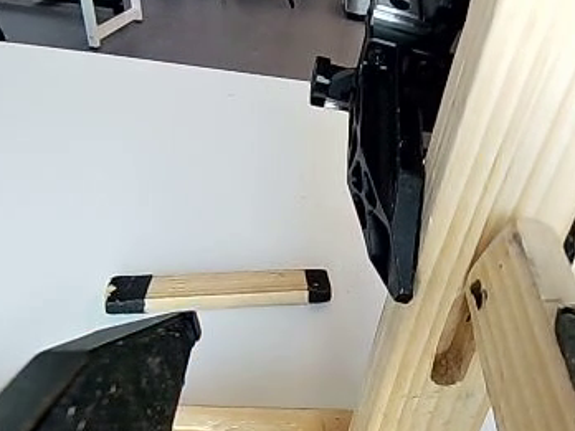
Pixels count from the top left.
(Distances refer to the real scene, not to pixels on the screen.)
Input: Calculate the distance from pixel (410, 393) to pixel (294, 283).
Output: The 3D distance between pixel (410, 393) and pixel (294, 283) comes to 0.159 m.
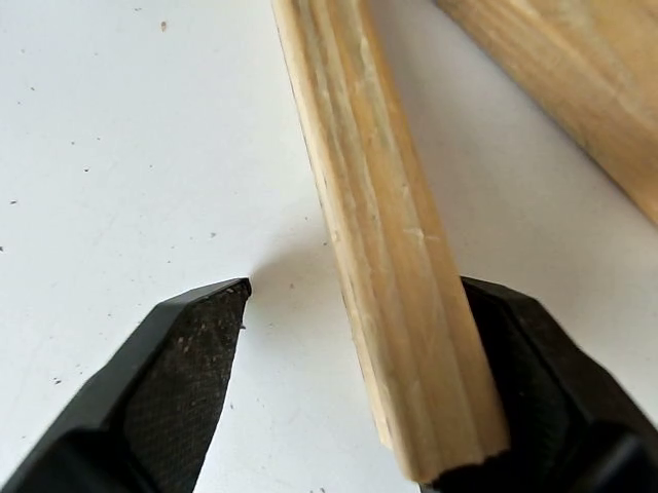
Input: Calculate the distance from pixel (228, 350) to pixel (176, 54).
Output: The 3D distance between pixel (228, 350) and pixel (176, 54) comes to 0.108 m.
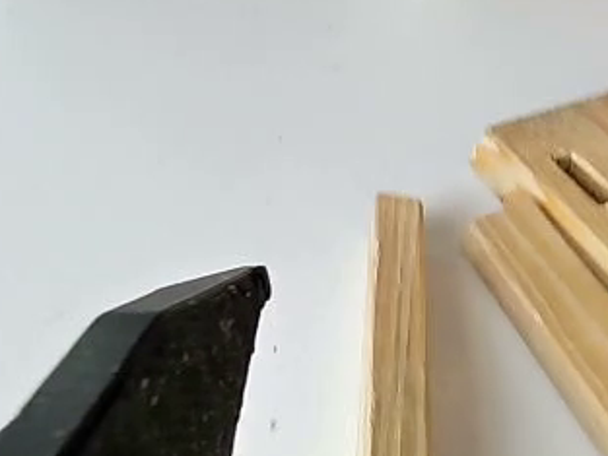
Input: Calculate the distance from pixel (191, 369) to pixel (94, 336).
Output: The 3D distance between pixel (191, 369) and pixel (94, 336) comes to 0.012 m.
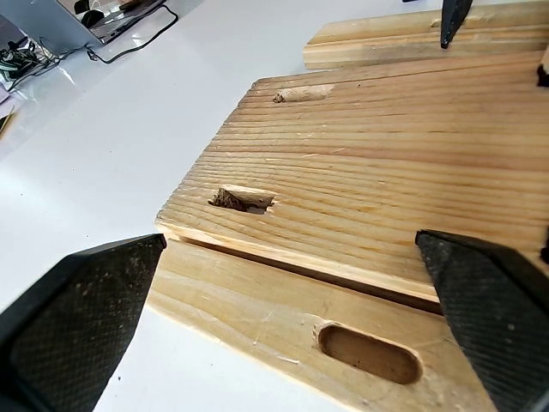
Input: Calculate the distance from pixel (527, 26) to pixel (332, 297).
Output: The 3D distance between pixel (527, 26) and pixel (332, 297) comes to 0.205 m.
